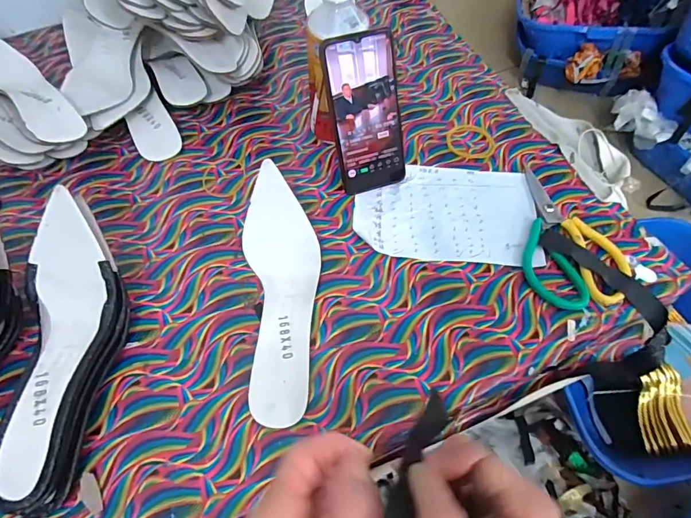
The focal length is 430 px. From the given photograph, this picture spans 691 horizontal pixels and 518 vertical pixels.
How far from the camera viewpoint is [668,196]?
1.38m

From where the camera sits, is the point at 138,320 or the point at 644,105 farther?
the point at 644,105

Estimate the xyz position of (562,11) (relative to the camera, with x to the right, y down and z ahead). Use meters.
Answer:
(0.771, -0.882, 1.545)

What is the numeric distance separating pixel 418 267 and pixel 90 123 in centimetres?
41.7

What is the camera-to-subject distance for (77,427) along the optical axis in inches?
14.14

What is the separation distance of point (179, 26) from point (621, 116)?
137.7 centimetres

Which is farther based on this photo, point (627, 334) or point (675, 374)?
point (675, 374)

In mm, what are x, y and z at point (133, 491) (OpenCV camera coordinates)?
(-173, 191, 355)

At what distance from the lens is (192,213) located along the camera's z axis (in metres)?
0.50

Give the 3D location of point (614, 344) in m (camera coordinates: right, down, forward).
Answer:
(0.310, 0.099, 0.500)

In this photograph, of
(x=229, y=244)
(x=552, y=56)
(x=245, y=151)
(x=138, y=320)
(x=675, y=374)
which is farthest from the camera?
(x=552, y=56)

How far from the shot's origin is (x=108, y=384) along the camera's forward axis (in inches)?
15.54

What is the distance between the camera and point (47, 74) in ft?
2.04

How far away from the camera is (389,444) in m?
0.38

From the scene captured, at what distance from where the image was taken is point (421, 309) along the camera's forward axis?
0.44 meters

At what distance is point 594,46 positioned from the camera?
1.46 m

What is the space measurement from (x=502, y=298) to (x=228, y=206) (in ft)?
1.05

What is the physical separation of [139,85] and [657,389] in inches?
45.01

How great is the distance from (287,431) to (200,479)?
0.08 m

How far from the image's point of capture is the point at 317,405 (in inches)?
15.34

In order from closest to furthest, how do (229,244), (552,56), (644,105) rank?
1. (229,244)
2. (644,105)
3. (552,56)

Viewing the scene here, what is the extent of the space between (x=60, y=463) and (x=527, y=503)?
0.34 m

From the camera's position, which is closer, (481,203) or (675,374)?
(481,203)
